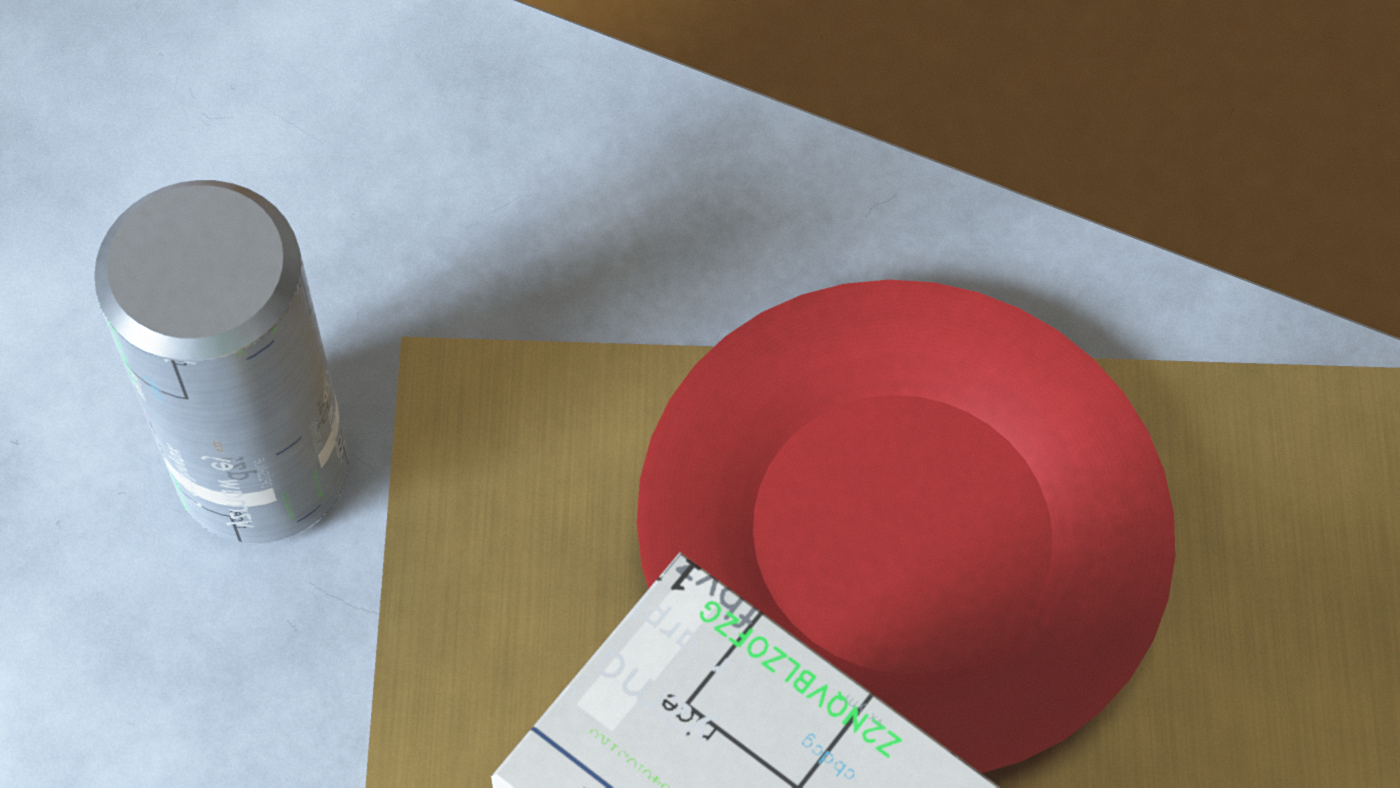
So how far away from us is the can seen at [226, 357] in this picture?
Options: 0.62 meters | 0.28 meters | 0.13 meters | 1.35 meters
0.62 meters
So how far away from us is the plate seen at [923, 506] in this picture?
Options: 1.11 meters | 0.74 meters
0.74 meters
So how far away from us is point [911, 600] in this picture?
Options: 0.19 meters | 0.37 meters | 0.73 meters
0.73 meters
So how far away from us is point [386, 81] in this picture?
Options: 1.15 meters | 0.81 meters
0.81 meters
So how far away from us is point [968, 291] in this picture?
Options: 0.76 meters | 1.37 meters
0.76 meters
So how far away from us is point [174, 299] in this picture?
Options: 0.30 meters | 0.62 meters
0.62 meters
